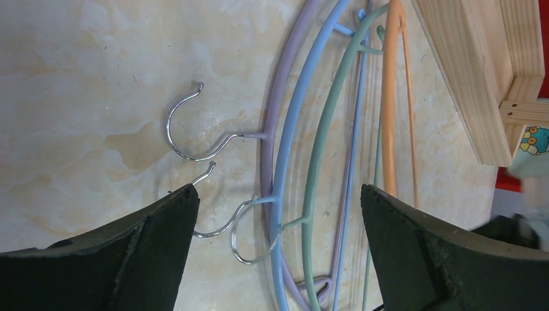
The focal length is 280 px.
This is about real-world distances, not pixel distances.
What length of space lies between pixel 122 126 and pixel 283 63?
0.441 ft

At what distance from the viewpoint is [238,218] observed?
239 millimetres

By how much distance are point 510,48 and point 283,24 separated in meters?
0.580

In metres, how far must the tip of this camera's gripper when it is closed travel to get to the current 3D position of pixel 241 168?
0.091

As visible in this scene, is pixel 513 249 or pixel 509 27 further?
pixel 509 27

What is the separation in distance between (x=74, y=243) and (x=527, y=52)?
77.0cm

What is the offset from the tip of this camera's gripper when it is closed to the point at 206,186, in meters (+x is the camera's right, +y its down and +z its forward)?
(-0.056, 0.005, 0.068)

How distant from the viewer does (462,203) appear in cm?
55.3

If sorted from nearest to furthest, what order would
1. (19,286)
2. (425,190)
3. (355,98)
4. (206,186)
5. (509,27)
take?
(19,286) → (206,186) → (355,98) → (425,190) → (509,27)

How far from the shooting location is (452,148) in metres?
0.484

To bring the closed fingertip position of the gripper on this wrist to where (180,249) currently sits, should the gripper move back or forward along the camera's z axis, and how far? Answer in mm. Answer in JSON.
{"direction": "back", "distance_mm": 27}

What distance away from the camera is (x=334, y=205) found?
0.313 meters

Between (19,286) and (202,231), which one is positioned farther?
(202,231)

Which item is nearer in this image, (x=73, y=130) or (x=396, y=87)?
(x=73, y=130)

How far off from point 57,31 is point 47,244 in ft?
0.398

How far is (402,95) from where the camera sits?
1.194ft

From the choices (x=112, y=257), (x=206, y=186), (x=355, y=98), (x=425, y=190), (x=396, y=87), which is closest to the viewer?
(x=112, y=257)

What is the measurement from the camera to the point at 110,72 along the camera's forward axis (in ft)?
0.552

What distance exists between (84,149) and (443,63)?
447 millimetres

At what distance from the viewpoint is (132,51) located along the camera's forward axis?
0.173m

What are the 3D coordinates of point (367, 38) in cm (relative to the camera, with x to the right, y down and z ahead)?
(9.4, -12.5, 29.8)

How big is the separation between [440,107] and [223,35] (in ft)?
1.218

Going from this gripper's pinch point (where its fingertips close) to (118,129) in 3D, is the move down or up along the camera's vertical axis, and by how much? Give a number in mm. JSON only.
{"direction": "up", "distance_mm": 35}

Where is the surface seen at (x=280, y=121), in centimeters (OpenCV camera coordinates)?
(0.1, -3.0, 25.0)

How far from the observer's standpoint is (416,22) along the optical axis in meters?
0.359

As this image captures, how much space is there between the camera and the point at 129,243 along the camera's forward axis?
8.1 cm

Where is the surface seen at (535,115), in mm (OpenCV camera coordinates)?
(500, -78, 539)
